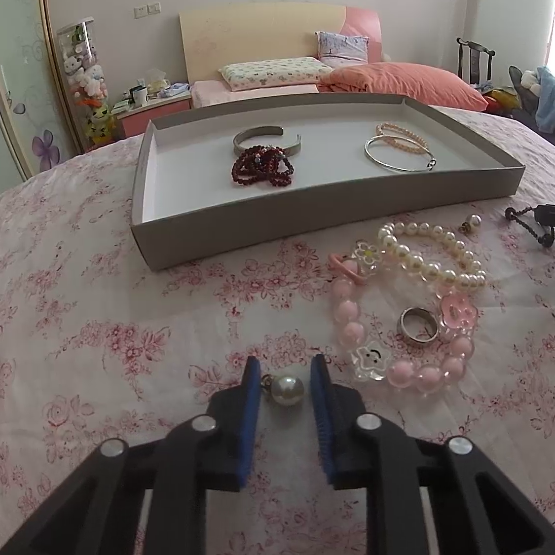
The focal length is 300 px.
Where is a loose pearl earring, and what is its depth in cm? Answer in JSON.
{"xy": [287, 390], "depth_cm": 11.5}
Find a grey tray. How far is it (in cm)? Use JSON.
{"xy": [317, 212], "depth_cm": 17.0}
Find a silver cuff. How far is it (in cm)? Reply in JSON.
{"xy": [268, 136], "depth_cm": 27.8}
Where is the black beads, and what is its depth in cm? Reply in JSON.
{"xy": [529, 227], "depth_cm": 18.5}
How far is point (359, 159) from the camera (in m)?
0.245
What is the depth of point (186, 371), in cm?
12.8
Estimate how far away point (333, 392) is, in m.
0.093
